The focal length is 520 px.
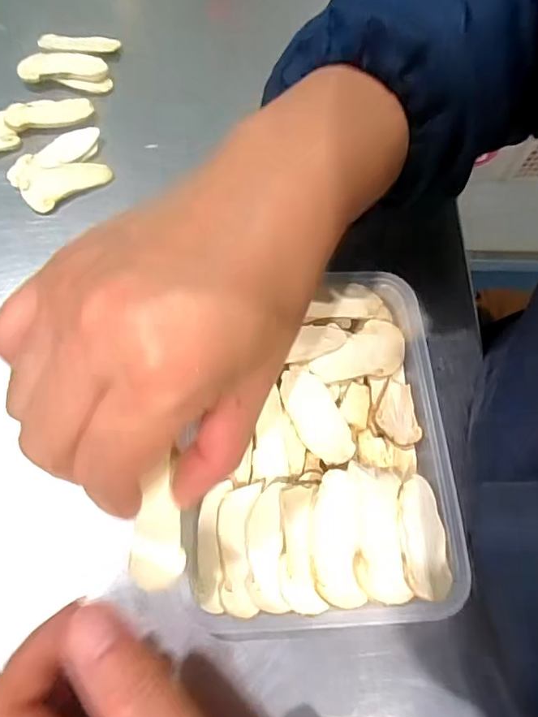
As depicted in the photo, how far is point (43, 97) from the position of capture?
362 millimetres

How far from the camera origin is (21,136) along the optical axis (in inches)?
13.68

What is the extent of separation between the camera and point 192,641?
0.241m

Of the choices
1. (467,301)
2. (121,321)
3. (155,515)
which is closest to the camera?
(121,321)

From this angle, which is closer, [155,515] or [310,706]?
[155,515]

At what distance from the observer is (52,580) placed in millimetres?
250

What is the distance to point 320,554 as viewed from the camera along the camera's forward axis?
0.232 metres

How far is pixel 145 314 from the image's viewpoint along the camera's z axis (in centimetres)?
14.9

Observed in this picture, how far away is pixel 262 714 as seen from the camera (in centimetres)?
22.9

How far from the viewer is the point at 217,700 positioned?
231 mm

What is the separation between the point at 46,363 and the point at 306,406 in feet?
0.475

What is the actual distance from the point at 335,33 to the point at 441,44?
0.042 metres

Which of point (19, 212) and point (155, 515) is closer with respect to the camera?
point (155, 515)

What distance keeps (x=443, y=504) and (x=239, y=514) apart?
10.1 centimetres

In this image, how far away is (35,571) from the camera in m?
0.253

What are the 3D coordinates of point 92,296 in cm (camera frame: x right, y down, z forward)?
(-5.3, -1.8, 15.3)

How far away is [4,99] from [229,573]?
35.5cm

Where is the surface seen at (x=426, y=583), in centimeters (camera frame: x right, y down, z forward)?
(7.0, 10.1, 23.4)

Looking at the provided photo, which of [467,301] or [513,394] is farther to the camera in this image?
[467,301]

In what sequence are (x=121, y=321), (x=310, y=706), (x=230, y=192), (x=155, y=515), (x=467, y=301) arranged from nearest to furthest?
(x=121, y=321), (x=230, y=192), (x=155, y=515), (x=310, y=706), (x=467, y=301)

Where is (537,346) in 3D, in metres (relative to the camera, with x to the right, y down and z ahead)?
(0.121, -0.005, 0.239)

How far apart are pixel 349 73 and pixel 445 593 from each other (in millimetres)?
226

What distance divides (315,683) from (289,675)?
1.2 centimetres
